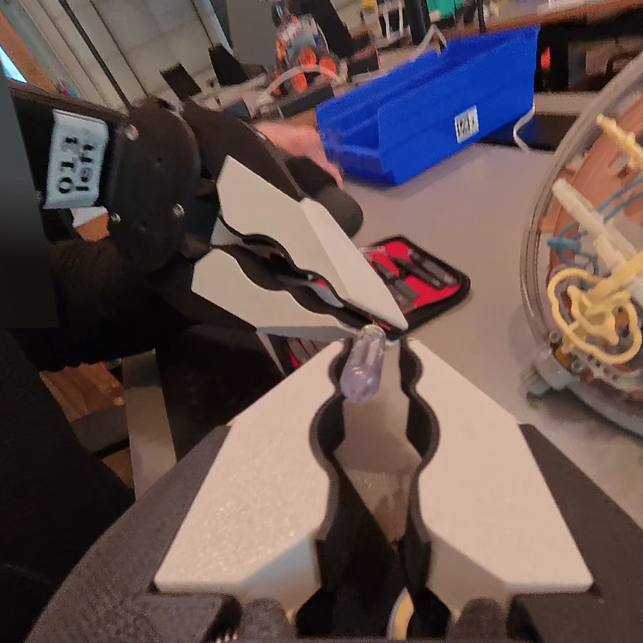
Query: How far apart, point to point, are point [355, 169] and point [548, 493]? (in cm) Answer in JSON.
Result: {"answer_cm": 70.3}
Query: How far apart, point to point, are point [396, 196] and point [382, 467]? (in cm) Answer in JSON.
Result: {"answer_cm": 44.9}
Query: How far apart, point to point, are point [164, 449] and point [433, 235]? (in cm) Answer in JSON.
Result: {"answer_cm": 35.5}
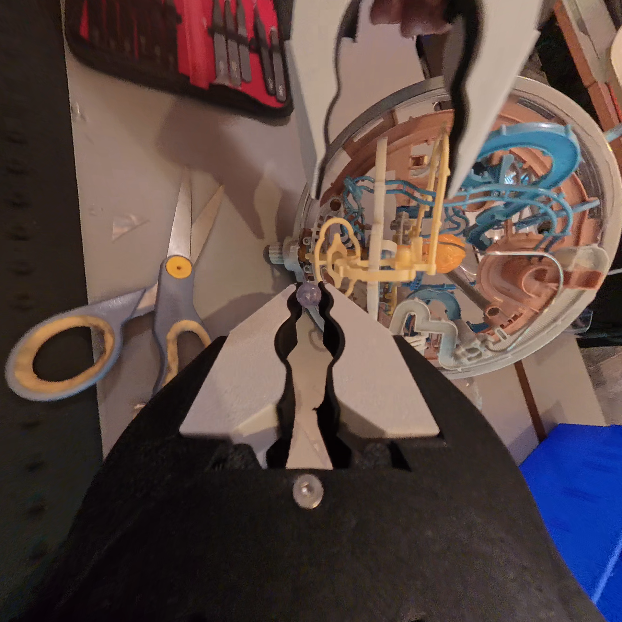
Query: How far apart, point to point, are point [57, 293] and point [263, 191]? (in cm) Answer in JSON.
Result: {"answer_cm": 17.6}
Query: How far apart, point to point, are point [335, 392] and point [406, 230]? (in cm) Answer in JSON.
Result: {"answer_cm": 12.2}
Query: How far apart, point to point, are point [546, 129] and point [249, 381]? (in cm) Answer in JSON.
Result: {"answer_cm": 17.9}
